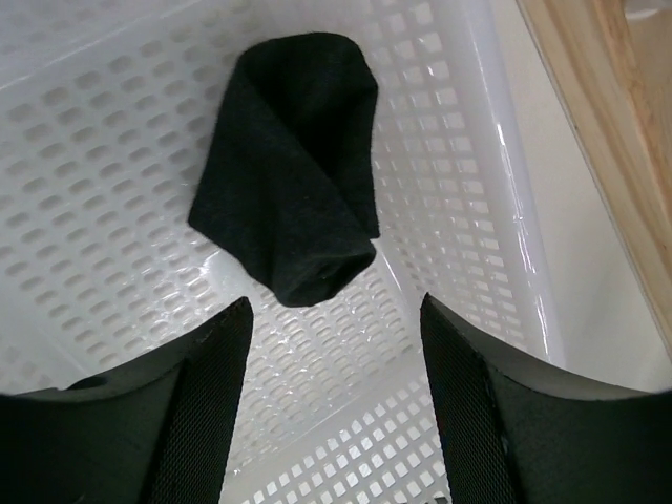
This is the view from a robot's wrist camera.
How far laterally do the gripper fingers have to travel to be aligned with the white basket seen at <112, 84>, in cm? Left: 10.1 cm.
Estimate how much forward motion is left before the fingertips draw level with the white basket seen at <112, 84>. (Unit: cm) About 9.7 cm.
